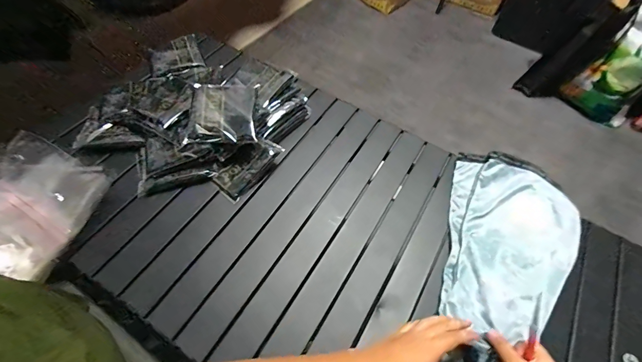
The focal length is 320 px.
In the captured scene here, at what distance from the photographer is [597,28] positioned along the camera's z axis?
4.154 feet

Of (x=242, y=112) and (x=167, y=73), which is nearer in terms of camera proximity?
(x=242, y=112)

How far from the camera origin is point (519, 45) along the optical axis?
1.74 m

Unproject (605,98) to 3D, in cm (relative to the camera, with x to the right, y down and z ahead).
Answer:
(119.3, -34.6, 135.1)

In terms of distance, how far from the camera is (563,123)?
4.549 feet

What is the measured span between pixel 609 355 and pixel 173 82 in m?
0.98

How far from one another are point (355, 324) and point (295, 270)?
13.0cm

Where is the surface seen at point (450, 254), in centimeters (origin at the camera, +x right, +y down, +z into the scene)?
(22.9, 13.0, 56.9)

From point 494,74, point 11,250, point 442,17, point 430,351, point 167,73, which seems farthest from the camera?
point 442,17

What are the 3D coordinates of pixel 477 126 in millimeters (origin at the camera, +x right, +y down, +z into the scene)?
(638, -222, 1309)

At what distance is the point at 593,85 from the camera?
135.3 centimetres

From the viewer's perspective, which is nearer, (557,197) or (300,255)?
(300,255)

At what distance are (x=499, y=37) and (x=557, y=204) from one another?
1.51m

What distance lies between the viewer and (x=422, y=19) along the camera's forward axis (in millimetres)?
1807

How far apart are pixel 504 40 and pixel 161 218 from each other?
1938 mm

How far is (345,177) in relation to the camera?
2.169 feet

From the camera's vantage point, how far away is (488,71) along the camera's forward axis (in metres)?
1.60

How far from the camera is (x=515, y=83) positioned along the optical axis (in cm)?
153.3

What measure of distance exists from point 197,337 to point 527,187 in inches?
25.01

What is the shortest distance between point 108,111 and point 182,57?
0.796ft

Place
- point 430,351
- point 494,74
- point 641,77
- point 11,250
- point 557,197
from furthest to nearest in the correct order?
point 494,74 > point 641,77 > point 557,197 > point 11,250 > point 430,351

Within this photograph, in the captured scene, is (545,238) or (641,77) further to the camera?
(641,77)

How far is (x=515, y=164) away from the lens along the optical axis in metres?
0.64
